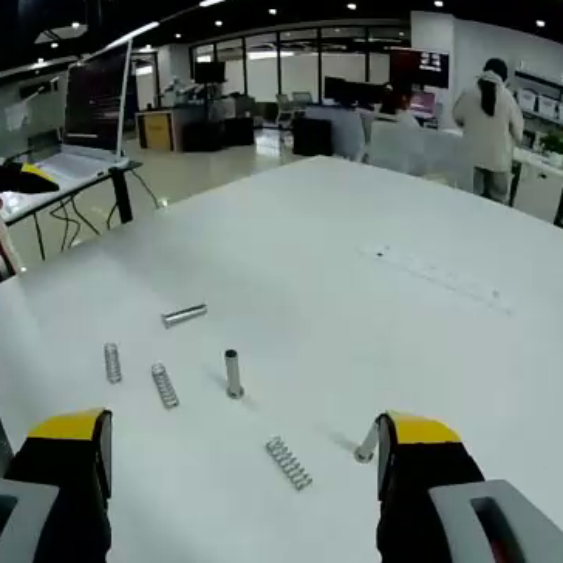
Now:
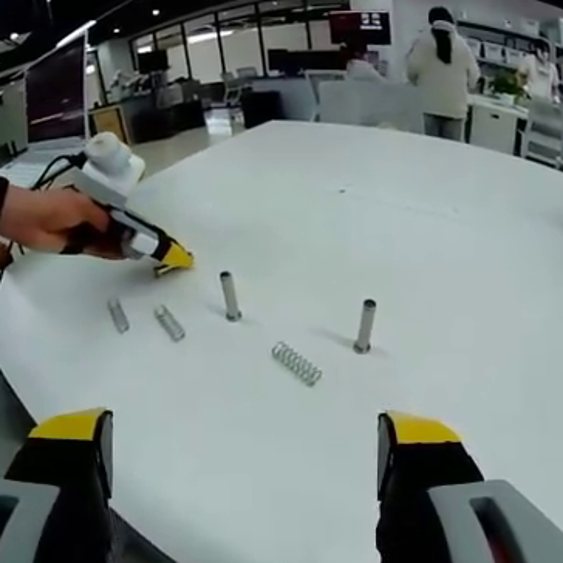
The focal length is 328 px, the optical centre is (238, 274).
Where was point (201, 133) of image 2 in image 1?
[249, 152]
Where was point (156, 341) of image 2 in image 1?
[149, 403]
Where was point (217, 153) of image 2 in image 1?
[252, 187]
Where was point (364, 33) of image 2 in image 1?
[422, 72]
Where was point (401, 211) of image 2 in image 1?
[438, 287]
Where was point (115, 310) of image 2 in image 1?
[110, 355]
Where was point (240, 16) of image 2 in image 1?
[302, 38]
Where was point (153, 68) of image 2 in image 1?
[209, 80]
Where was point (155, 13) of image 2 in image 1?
[218, 23]
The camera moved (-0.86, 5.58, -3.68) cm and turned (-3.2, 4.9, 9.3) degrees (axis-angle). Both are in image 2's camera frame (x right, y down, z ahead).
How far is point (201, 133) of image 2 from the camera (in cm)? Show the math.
Match in image 1: (249, 152)
Lens distortion: too large to triangulate
Depth ≈ 479.4 cm
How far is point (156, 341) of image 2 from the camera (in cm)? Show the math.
Match in image 1: (149, 403)
Lens distortion: too large to triangulate
Depth ≈ 34.1 cm
